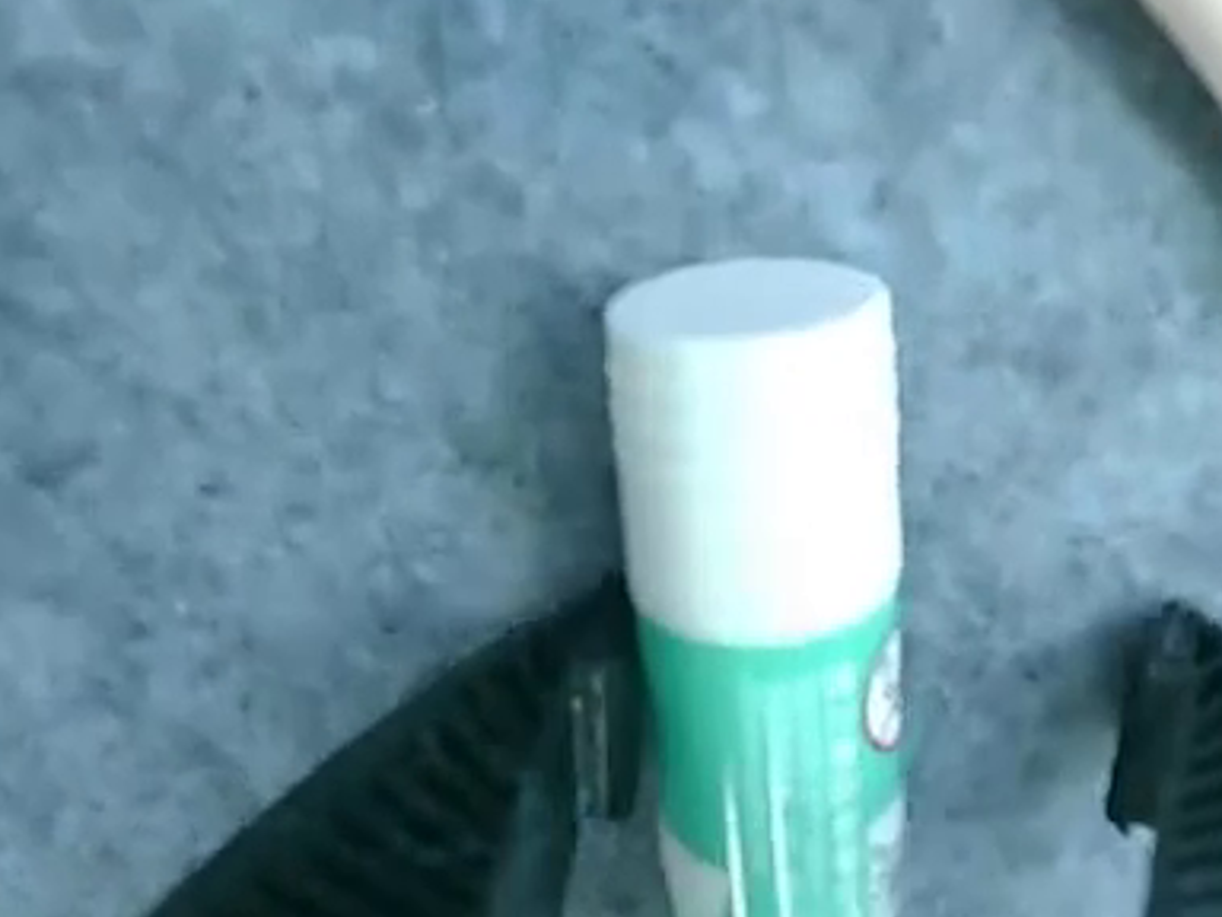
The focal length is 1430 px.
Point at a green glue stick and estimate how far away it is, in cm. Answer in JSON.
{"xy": [755, 418], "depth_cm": 9.3}
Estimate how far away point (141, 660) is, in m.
0.119
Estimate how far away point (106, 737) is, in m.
0.121
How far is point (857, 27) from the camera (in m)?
0.099
